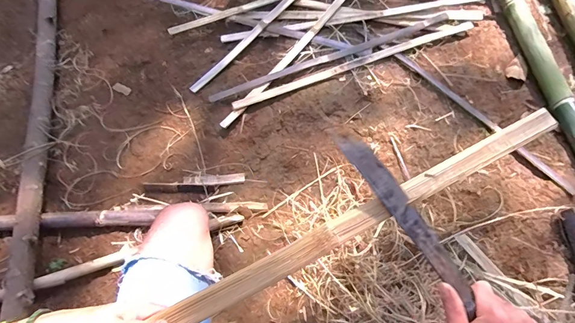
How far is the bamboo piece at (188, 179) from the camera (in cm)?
104.0
